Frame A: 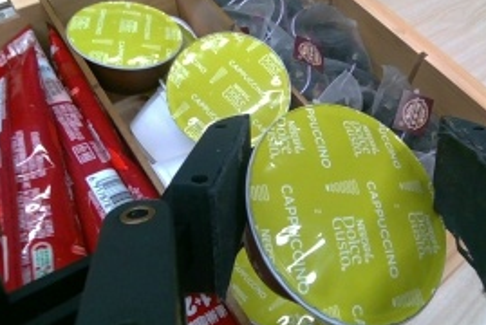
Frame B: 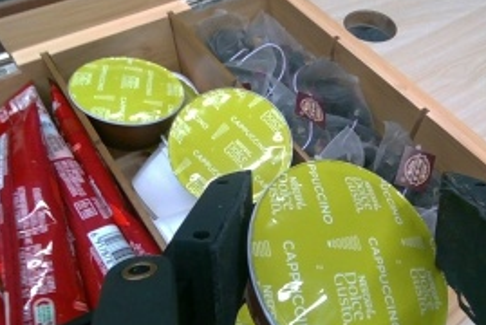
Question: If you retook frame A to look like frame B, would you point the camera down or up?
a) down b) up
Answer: b

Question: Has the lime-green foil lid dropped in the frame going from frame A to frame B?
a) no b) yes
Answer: b

